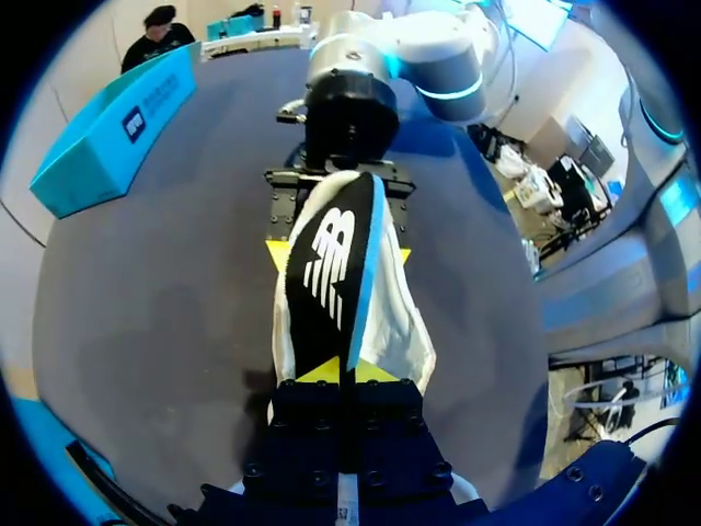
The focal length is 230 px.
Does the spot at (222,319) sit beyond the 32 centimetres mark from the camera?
no
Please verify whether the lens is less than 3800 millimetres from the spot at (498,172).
yes
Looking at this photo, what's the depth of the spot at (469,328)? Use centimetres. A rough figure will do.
23 centimetres
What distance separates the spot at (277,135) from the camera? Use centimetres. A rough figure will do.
30 centimetres
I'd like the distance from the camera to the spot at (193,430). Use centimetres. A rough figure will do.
15 centimetres
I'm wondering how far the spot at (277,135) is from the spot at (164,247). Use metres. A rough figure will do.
0.23 metres
